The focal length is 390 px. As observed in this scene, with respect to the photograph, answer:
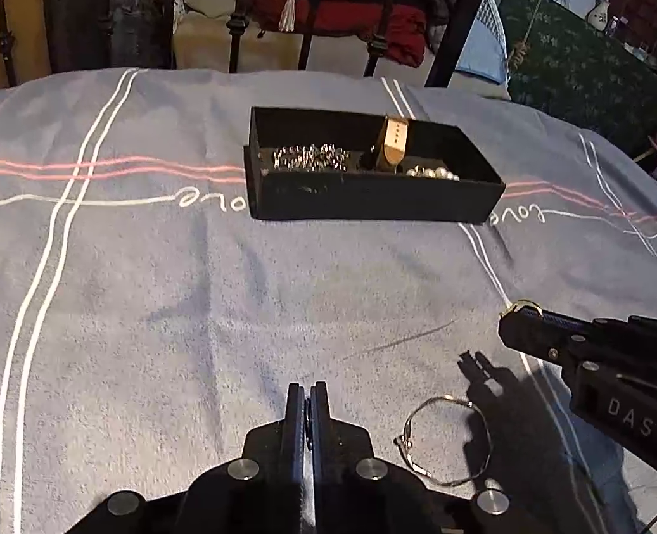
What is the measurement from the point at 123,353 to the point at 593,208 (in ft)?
1.586

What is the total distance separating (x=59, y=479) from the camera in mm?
123

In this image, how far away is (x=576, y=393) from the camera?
0.369 ft

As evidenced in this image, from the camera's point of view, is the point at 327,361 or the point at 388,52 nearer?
the point at 327,361

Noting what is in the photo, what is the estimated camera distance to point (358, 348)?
0.697 feet

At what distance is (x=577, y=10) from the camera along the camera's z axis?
1.743 m

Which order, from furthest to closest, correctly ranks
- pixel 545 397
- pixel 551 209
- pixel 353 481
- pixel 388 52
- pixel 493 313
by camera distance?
pixel 388 52
pixel 551 209
pixel 493 313
pixel 545 397
pixel 353 481

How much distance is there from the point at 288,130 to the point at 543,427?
0.964 ft

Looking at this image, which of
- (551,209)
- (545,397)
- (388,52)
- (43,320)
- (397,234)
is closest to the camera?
(43,320)

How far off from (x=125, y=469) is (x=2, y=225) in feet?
0.645

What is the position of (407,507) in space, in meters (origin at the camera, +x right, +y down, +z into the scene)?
(0.015, 0.043, 0.059)

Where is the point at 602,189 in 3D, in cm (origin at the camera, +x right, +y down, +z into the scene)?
(38.7, -11.6, 44.2)

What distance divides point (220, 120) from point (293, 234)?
0.147 m

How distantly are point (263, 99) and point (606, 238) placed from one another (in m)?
0.387

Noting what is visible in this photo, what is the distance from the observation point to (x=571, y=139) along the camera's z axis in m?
0.481

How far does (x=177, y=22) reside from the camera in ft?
3.025

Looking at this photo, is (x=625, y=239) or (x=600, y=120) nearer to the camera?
(x=625, y=239)

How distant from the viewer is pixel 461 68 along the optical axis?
1.029 meters

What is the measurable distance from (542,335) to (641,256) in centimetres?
33.0

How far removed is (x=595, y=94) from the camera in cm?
182.1

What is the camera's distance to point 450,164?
1.192ft

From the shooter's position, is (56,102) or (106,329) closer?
(106,329)

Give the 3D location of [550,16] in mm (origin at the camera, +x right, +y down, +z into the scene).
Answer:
(1208, -1370, 1525)
